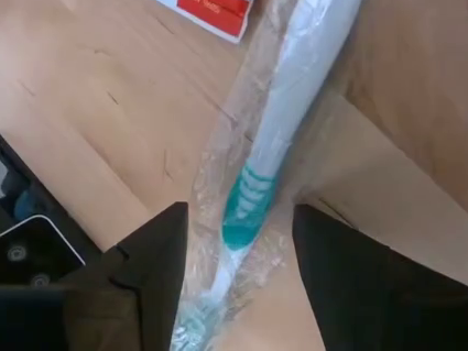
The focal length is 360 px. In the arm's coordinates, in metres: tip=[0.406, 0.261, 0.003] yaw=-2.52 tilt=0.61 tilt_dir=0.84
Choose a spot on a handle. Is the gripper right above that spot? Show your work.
Handle: at (275, 164)
Going straight down, the gripper lands at: (249, 216)
Gap right in the picture ~ 0.007 m
Gap up in the picture ~ 0.021 m
Picture right, in the arm's axes = (cos(yaw), sin(yaw)) = (cos(-2.52), sin(-2.52)) = (-0.813, -0.582)
Picture up, in the arm's axes = (-sin(yaw), cos(yaw)) = (0.582, -0.813)
Move = gap right * picture right + gap up * picture up = 0.007 * (-0.813, -0.582) + 0.021 * (0.582, -0.813) = (0.007, -0.021) m
Target = tip + move = (0.406, 0.261) + (0.007, -0.021) = (0.413, 0.240) m
Distance to move = sqrt(0.007**2 + (-0.021)**2) = 0.022 m
Lined up (within 0.02 m)? 0.022 >= 0.02, so no
